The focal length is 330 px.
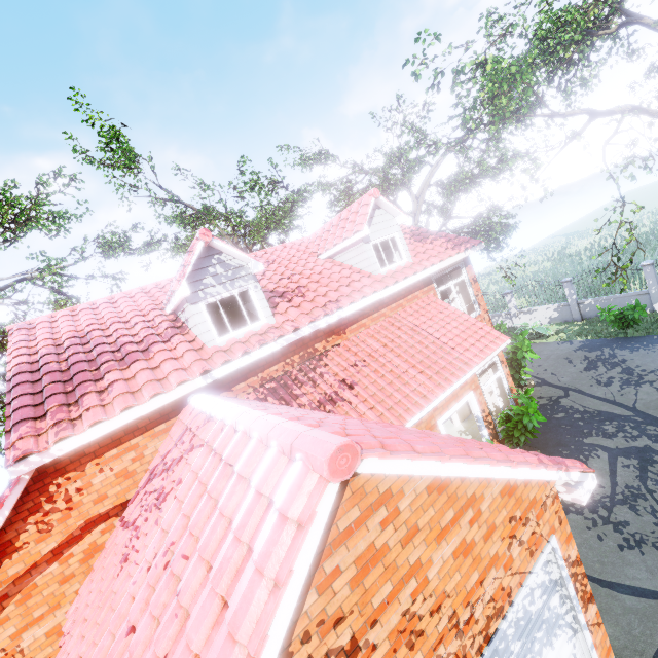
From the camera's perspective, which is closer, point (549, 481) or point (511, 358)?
point (549, 481)

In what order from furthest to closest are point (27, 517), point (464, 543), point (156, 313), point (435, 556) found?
point (156, 313) → point (27, 517) → point (464, 543) → point (435, 556)

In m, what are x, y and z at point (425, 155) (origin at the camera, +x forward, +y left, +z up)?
(11.05, -3.23, 5.82)

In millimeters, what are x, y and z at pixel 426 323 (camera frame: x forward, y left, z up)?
(11219, -3313, 193)

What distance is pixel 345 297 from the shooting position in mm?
9961

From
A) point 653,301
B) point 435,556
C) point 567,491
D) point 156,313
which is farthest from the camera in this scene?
point 653,301

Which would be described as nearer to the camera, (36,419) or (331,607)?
(331,607)

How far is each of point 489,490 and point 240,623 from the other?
9.85 feet

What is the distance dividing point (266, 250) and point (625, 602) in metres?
14.4

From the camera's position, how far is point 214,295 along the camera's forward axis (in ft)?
27.3

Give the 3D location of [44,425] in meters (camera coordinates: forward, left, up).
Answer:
(6.36, 5.50, -1.86)

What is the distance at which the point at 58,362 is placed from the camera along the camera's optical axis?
26.6ft

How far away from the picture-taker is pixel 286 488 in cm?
259

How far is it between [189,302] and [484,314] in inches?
468

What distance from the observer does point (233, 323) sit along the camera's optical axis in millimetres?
17344

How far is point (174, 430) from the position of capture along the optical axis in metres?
7.05

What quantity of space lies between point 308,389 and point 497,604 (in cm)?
576

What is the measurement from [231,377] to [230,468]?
4.77 m

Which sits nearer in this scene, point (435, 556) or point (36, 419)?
point (435, 556)

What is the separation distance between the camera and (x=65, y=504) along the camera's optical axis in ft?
21.1

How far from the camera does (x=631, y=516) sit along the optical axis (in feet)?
23.6

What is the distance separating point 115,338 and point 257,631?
866 centimetres

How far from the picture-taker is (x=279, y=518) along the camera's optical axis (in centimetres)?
248
